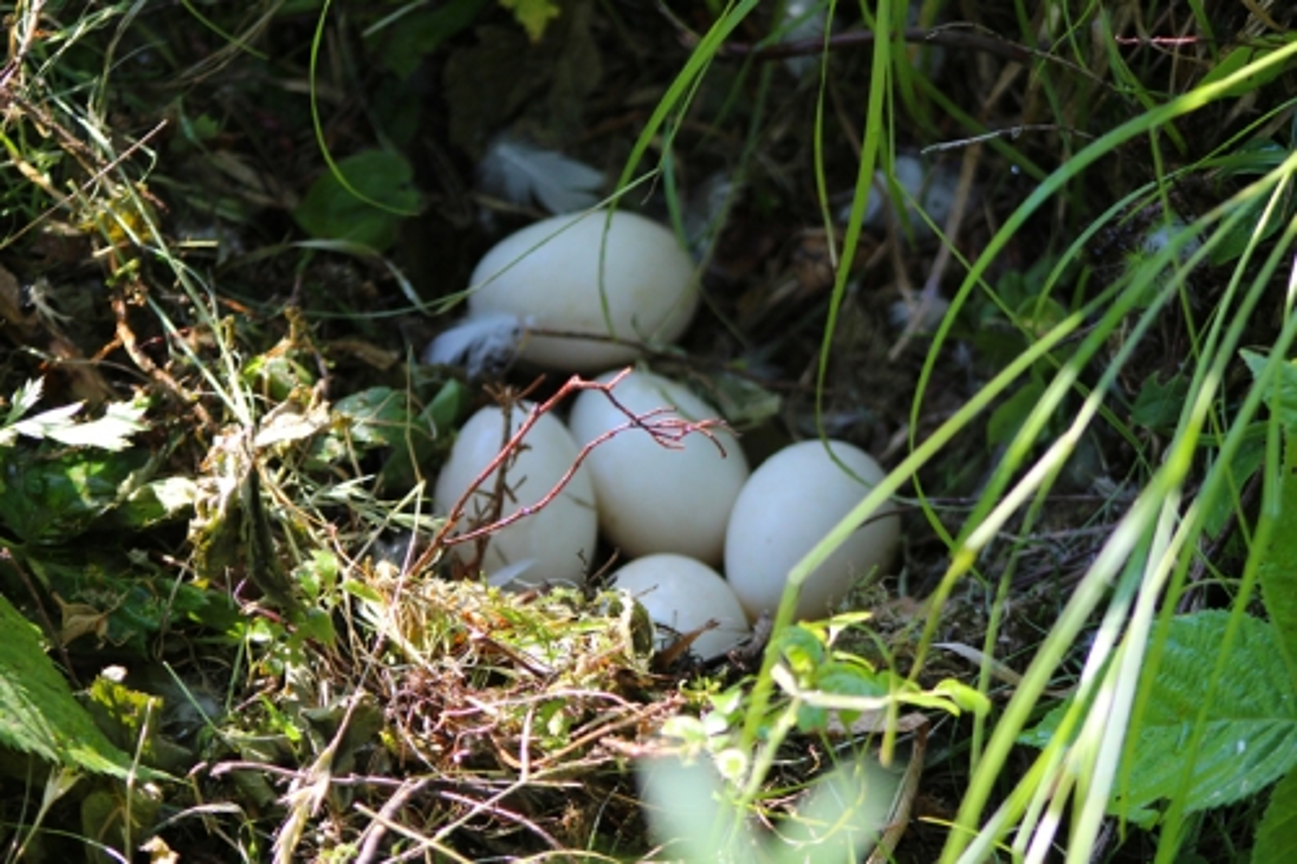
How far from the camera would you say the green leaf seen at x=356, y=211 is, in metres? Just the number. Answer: 0.587
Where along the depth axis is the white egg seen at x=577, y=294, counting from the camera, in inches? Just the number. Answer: 23.0
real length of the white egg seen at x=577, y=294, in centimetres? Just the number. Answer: 6.1
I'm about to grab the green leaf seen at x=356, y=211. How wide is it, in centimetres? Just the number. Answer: 2.7
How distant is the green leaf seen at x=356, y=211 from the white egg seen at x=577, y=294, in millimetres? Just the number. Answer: 65
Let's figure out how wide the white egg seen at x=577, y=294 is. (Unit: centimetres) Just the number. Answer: 4.3
